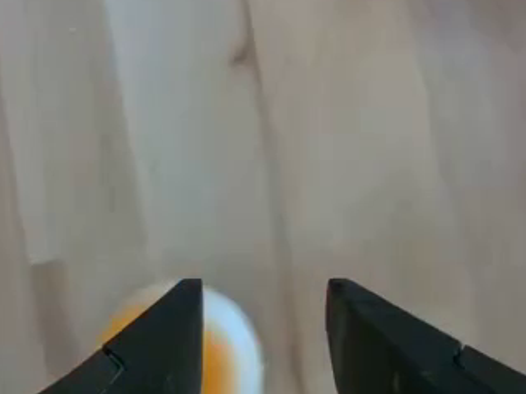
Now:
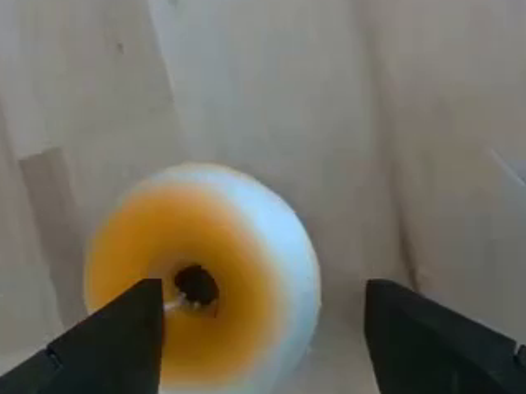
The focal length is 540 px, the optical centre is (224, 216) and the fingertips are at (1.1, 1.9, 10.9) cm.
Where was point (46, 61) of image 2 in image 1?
[60, 200]
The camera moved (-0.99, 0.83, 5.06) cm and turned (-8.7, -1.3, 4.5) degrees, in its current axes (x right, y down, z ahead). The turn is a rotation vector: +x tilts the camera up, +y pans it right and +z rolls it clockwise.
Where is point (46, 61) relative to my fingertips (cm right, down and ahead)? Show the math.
Match in image 1: (60, 200)
Lens distortion: small
Without the rotation = (60, 200) rotated by (8.7, 1.3, -4.5) degrees = (67, 130)
Parallax in y = 130 - 61 = 69 px
Pixels from centre = 130 - 216 = -86 px
Depth = (focal length * move down - pixels from centre * move ahead) / parallax = (540 * 0.83 - (-86) * 5.06) / 69 = (448.2 - (-435.16)) / 69 = 883.36 / 69 = 12.8 cm
Right of the camera = (x - centre x) * depth / focal length = (46 - 224) * 12.8 / 540 = -4.2 cm
Down from the camera = (y - centre y) * depth / focal length = (61 - 216) * 12.8 / 540 = -3.7 cm
From the fingertips = (right, down, depth) - fingertips = (-4.2, -3.7, 12.8) - (1.1, 1.9, 10.9) = (-5.3, -5.6, 1.9) cm
Between the fingers? no
